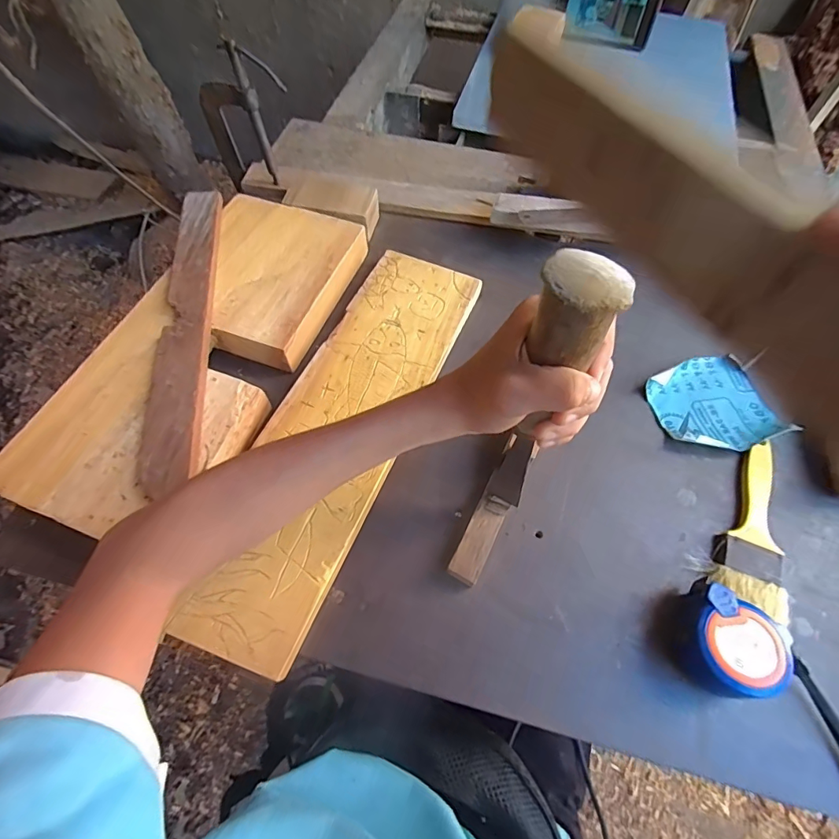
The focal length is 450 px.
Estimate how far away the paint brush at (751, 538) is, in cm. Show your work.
Opposite edges: (764, 443), (783, 626)
Physical size across the view ~ 15.1 cm
Size in the image = sqrt((783 - 764)**2 + (626 - 443)**2) = 184 px
Depth = focal length * physical size / size in the image = 450 * 15.1 / 184 = 36.9 cm
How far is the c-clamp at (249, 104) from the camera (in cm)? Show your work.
Opposite edges: (249, 52), (237, 191)
Physical size across the view ~ 16.1 cm
Size in the image = sqrt((249 - 237)**2 + (191 - 52)**2) = 140 px
Depth = focal length * physical size / size in the image = 450 * 16.1 / 140 = 51.8 cm
